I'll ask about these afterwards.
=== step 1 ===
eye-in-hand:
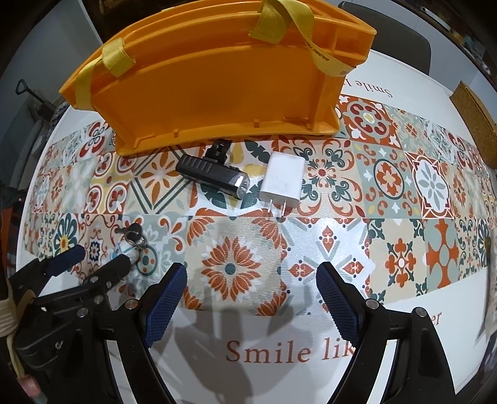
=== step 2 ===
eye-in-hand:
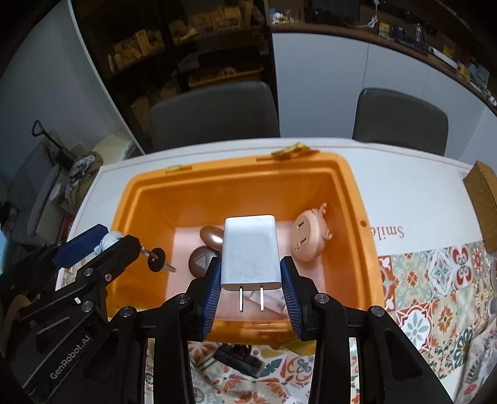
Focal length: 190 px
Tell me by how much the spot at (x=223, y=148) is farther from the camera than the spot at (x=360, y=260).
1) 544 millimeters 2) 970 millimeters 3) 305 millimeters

3)

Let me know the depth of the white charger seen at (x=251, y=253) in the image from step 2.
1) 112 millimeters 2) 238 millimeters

1)

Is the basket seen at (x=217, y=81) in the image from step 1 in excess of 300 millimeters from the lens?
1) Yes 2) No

2)

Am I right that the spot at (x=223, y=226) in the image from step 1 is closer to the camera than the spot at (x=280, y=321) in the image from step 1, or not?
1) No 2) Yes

1)

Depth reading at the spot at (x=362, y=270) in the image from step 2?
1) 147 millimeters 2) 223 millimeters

1)

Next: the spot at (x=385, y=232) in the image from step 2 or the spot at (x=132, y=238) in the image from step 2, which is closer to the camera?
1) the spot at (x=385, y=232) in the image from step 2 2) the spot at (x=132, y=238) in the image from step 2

2)

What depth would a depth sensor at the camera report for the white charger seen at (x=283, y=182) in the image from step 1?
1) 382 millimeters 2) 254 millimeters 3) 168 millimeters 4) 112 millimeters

3)

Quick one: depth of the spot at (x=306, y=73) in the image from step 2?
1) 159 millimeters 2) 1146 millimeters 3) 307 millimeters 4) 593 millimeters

4)

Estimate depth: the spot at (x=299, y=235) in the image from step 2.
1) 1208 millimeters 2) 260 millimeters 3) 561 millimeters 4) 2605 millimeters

2)

